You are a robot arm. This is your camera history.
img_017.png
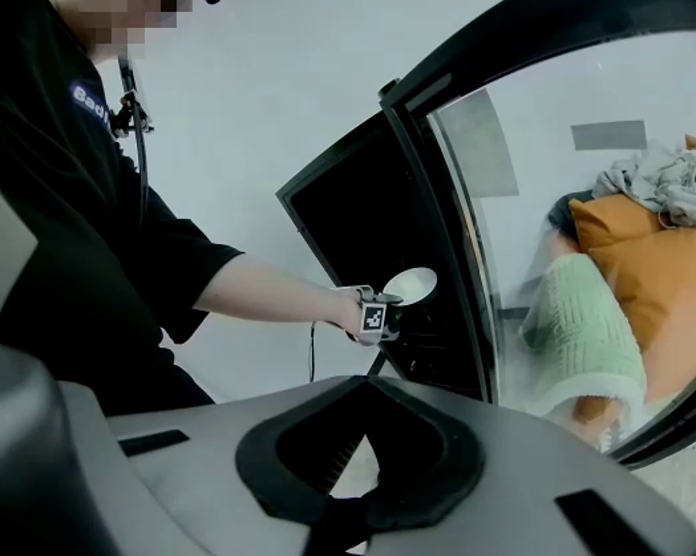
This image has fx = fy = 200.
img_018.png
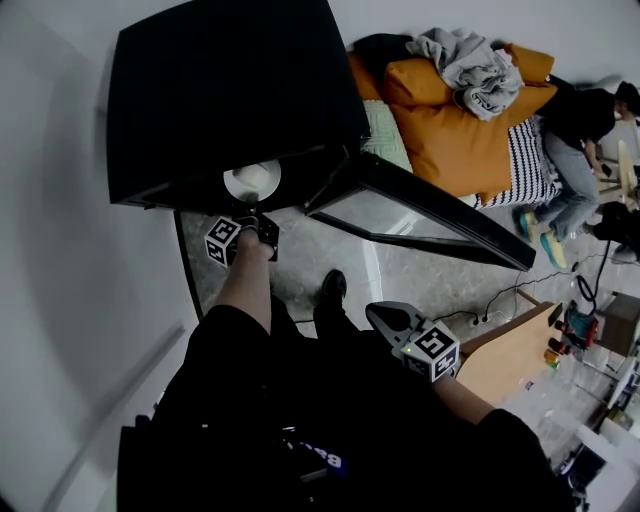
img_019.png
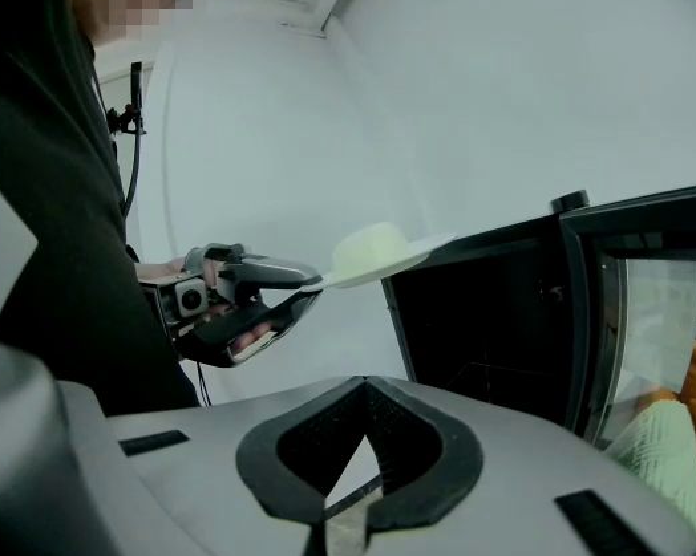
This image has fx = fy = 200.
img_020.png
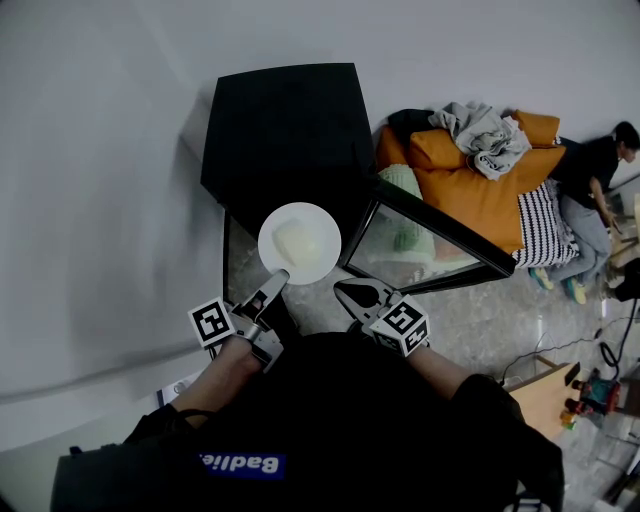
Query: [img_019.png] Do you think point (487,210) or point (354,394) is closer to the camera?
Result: point (354,394)
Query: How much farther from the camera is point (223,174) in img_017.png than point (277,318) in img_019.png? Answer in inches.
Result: 18.8
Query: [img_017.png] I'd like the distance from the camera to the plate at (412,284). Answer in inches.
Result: 19.7
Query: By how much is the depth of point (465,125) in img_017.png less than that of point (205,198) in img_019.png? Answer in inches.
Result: 17.3
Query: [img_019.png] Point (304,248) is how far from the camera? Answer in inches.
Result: 28.1
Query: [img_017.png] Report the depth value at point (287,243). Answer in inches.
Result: 32.7
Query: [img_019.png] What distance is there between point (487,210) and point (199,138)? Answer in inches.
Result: 43.3
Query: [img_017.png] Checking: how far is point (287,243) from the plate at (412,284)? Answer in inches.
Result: 22.0
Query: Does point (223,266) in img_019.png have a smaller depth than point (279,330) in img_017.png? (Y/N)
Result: Y
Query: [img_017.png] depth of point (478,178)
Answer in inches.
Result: 7.0
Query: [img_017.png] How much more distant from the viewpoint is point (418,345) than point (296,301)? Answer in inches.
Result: 15.9
